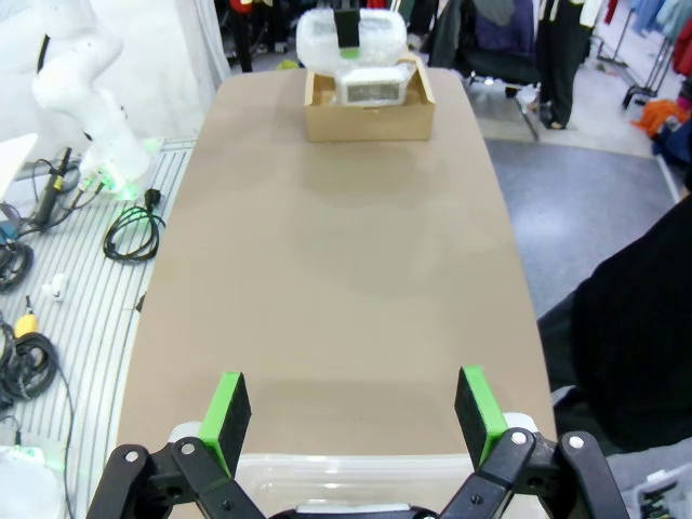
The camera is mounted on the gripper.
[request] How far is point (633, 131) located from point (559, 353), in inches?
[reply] roughly 104.5in
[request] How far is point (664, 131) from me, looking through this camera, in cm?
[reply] Depth: 206.8cm.
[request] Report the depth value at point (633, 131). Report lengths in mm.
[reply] Around 2316mm.
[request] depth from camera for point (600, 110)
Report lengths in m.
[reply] About 2.423m from the camera.
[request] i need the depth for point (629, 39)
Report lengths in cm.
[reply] The depth is 321.6cm.
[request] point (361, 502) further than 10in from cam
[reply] yes
